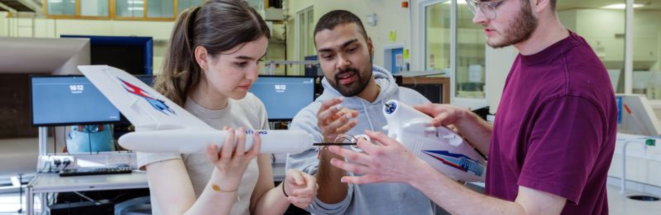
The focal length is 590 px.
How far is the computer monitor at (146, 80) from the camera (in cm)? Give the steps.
Edge pixels: (134, 75), (154, 81)
Physical size ≈ 12.5 cm
Size in pixels = sqrt((154 - 134)^2 + (81 - 75)^2) = 21 px
Depth = focal length * physical size / size in pixels = 590 * 12.5 / 21 = 351.2 cm
